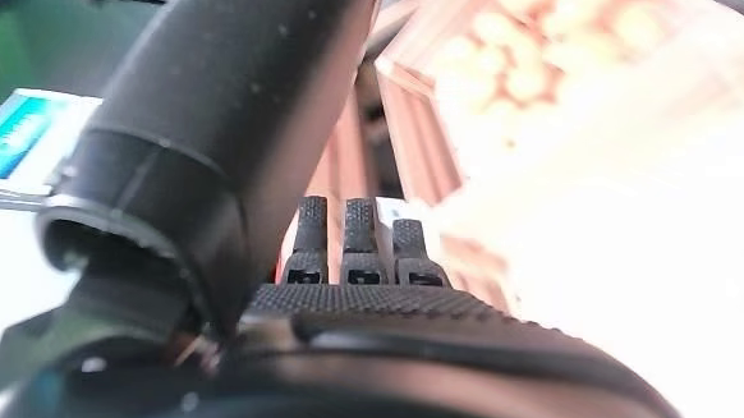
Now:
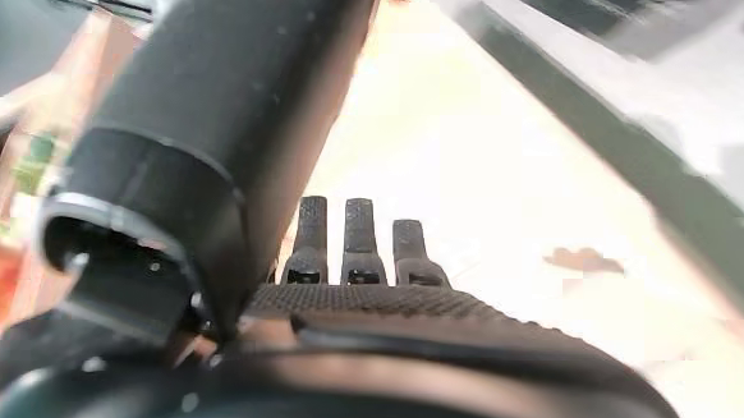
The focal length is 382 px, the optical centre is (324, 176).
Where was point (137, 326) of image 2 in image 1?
on the gripper
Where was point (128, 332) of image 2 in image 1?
on the gripper
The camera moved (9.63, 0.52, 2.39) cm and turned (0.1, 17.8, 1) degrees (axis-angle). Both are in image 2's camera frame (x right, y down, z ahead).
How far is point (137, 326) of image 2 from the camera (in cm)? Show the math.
Match in image 1: it moves with the camera, so can't triangulate
Depth by eye ≈ 4.7 cm
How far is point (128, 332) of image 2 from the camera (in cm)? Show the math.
Match in image 1: it moves with the camera, so can't triangulate
Depth by eye ≈ 4.7 cm
